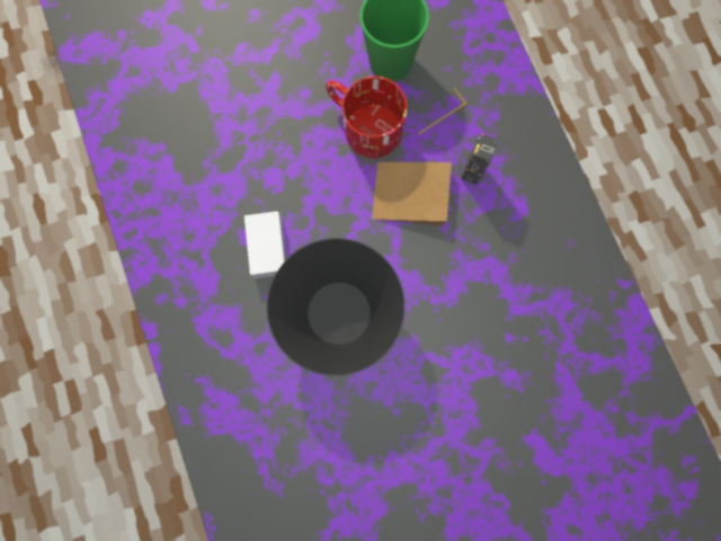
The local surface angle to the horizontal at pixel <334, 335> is 0 degrees.
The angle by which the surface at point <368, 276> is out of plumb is 26 degrees.
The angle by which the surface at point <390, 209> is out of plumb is 75 degrees.
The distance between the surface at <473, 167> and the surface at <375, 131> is 156 mm.
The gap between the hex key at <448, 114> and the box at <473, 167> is 69 mm.
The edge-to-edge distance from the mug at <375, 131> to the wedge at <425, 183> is 6 mm.
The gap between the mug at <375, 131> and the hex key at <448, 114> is 22 mm.
